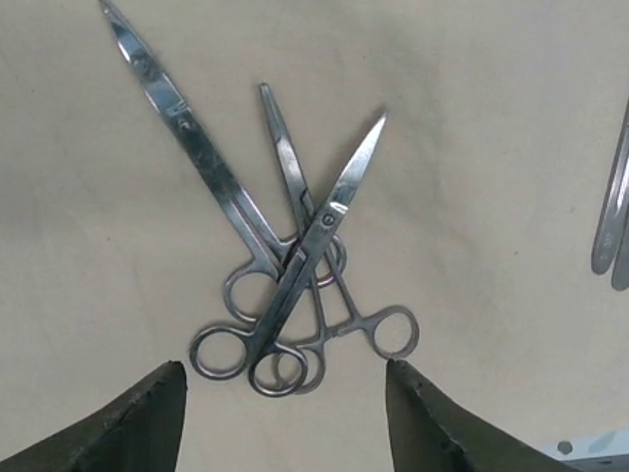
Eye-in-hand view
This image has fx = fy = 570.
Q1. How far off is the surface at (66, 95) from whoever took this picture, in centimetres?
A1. Depth: 19.9 centimetres.

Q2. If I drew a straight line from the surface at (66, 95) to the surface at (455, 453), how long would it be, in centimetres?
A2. Best guess: 17.7 centimetres.

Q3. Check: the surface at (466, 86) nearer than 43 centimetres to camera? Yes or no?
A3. Yes.

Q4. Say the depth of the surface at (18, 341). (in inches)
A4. 9.0 inches or so.

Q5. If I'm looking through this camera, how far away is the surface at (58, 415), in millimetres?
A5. 244 millimetres or so.

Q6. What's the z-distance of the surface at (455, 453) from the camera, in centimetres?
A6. Around 8.4 centimetres.

